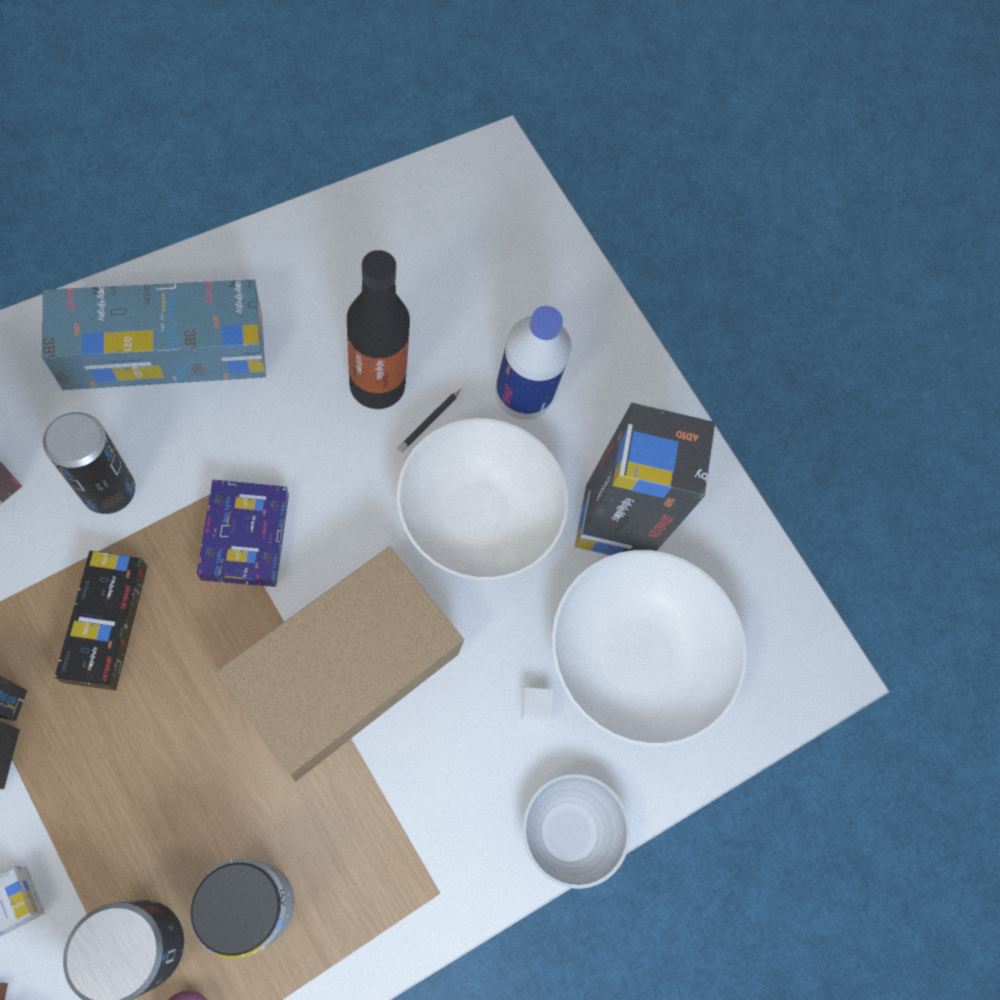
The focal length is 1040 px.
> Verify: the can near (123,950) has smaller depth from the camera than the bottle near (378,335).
Yes.
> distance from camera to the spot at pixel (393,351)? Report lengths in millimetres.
988
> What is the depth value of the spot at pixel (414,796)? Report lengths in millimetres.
971
